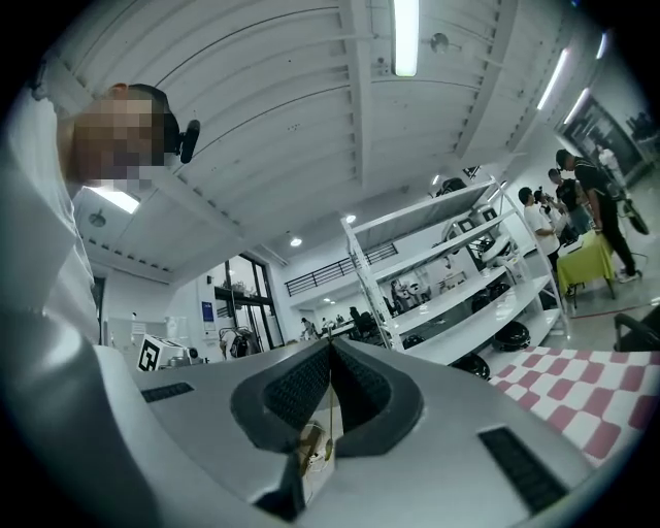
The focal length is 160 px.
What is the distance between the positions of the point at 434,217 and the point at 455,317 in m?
2.823

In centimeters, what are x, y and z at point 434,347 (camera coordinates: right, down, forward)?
(93.5, 76.5, 116.4)

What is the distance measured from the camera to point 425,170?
6.645ft

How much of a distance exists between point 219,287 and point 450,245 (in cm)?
508.8

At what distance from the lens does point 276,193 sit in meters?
1.874

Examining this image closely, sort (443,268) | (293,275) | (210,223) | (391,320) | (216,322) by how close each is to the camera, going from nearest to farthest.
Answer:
1. (391,320)
2. (210,223)
3. (216,322)
4. (443,268)
5. (293,275)

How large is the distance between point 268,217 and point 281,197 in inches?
15.01

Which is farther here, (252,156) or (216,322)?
(216,322)

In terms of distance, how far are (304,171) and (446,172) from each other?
7.360 feet

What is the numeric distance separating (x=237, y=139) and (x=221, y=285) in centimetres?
421.4

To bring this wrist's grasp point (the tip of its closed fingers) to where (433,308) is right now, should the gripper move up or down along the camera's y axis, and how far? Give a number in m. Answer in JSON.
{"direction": "down", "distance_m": 0.299}

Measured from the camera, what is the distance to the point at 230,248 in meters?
2.192

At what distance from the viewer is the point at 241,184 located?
154.5 cm

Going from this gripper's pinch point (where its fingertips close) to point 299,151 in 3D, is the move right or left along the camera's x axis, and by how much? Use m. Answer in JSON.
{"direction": "left", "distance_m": 0.333}

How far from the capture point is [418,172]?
2.033 metres

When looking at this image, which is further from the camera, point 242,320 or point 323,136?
point 242,320

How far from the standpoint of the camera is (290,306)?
6523 mm

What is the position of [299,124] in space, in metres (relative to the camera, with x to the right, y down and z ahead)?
(-0.300, -1.313, 1.186)

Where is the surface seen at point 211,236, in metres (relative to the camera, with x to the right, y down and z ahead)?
(-1.826, -0.396, 2.047)

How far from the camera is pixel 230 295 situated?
422.5 centimetres

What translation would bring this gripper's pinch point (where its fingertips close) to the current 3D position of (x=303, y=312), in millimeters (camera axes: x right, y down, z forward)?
(-1201, 2173, 6546)

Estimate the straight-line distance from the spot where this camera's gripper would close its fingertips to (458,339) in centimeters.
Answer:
158.0

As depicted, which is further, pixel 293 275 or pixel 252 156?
pixel 293 275

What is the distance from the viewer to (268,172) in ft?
5.132

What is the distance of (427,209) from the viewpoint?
53.04 inches

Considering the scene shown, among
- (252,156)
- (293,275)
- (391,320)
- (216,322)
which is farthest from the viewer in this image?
(293,275)

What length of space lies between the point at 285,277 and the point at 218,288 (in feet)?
10.966
